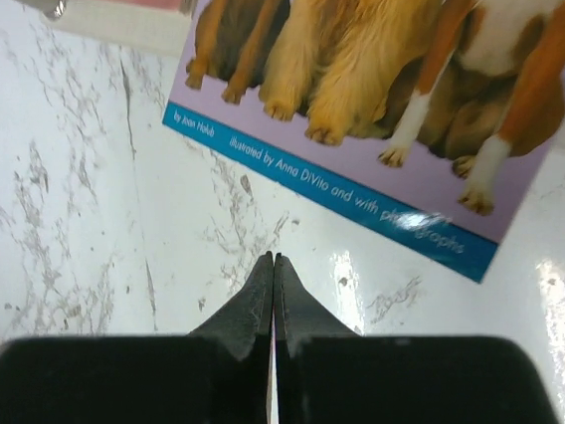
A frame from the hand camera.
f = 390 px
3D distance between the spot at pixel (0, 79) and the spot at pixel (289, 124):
46.1 cm
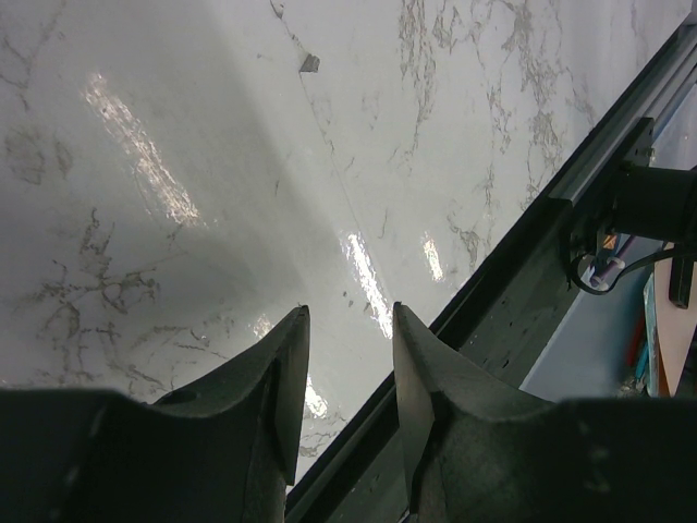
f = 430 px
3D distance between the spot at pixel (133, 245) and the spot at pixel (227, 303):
3.7 cm
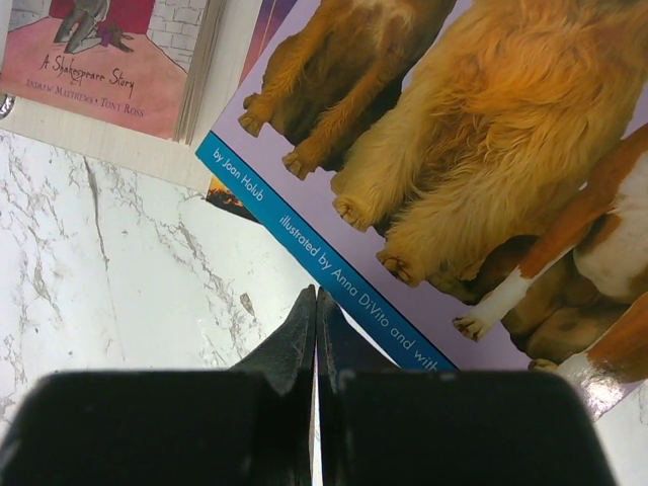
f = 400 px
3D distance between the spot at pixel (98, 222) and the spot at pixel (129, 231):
3.0 cm
